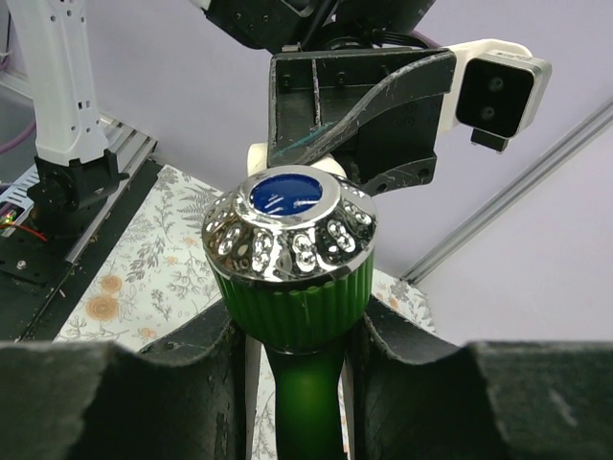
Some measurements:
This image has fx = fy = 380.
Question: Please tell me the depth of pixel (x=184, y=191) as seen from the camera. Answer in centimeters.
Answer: approximately 74.2 cm

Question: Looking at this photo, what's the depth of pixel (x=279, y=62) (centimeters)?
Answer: approximately 20.1 cm

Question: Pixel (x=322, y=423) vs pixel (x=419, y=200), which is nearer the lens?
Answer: pixel (x=322, y=423)

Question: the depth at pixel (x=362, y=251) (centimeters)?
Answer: approximately 7.4 cm

